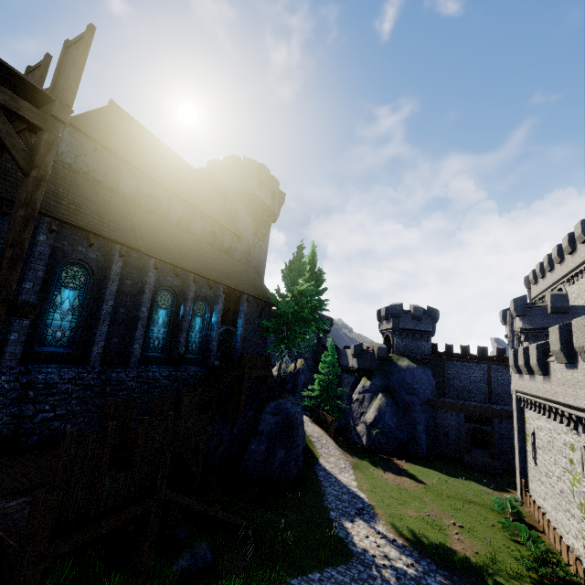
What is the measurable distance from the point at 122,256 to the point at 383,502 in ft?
74.3

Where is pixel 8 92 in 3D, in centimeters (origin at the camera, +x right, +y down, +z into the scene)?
(-545, -384, 562)

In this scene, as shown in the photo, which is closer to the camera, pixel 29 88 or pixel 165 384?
pixel 29 88

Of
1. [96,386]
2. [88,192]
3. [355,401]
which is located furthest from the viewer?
[355,401]

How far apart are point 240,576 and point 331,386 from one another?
28112 millimetres

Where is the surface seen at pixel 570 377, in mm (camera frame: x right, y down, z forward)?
(13485, 4141, 14172)

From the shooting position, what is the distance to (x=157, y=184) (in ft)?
66.1

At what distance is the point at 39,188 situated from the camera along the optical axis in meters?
6.03

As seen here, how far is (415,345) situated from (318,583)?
3239cm

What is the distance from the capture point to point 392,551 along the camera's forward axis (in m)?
15.2

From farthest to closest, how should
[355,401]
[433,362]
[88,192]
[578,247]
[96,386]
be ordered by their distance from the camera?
1. [433,362]
2. [355,401]
3. [578,247]
4. [88,192]
5. [96,386]

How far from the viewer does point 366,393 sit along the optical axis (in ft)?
119

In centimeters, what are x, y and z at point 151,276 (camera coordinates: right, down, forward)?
(-772, -88, 1600)

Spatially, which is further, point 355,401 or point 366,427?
point 355,401

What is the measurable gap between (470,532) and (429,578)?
6271 millimetres

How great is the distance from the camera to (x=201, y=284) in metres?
20.0

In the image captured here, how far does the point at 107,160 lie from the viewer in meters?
17.3

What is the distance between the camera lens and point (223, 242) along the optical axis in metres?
26.5

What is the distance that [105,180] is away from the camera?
17.2 metres

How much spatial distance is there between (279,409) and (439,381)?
28.2 meters

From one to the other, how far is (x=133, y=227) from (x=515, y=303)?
35.9 metres

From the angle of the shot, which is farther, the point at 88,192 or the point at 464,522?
the point at 464,522

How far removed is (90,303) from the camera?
13.5 metres
